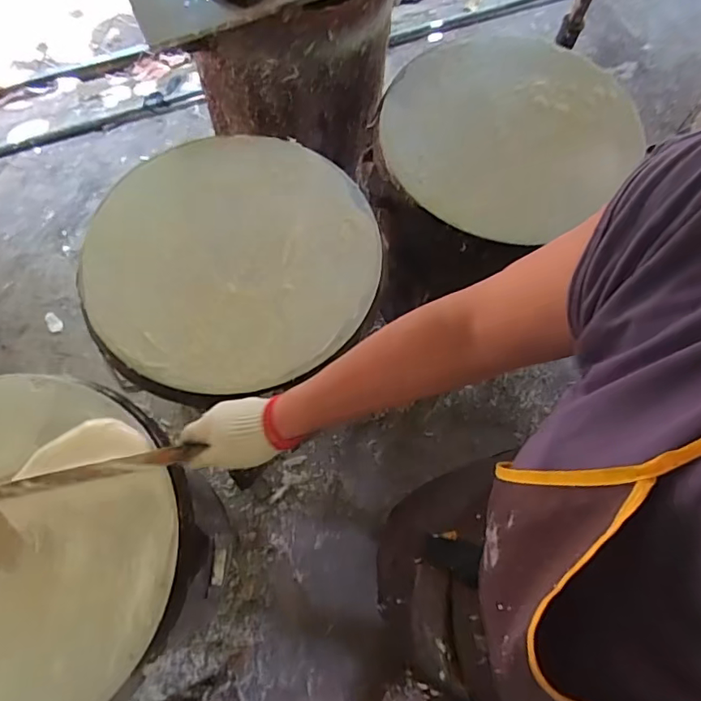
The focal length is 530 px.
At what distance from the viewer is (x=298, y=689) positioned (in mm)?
1249

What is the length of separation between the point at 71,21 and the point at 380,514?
2.293 meters

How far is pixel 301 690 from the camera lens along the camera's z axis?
1247mm

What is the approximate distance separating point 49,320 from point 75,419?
41.90 inches

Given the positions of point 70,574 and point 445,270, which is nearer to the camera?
point 70,574

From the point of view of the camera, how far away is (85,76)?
6.397ft

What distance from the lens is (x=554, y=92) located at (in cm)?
83.8

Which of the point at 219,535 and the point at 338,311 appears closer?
the point at 338,311

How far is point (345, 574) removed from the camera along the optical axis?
1337 millimetres

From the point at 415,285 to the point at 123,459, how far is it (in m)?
0.621

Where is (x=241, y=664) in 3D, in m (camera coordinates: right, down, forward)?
(-0.256, 0.737, 1.249)

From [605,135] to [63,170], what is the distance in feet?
5.401

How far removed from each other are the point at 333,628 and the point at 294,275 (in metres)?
0.982

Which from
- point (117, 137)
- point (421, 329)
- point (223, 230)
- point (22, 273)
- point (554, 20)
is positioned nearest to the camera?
point (421, 329)

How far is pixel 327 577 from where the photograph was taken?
133.2cm

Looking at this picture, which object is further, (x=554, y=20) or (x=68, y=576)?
(x=554, y=20)

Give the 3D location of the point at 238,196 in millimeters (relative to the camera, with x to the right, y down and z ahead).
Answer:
(-152, -210, 727)

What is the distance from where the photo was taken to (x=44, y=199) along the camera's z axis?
172.5 cm

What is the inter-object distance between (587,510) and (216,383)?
0.472 m

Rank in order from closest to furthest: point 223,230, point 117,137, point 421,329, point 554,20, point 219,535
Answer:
point 421,329, point 223,230, point 219,535, point 117,137, point 554,20

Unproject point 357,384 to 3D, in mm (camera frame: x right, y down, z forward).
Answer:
(6, 31, 490)

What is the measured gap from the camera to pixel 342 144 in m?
1.072

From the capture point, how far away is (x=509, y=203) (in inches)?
29.62
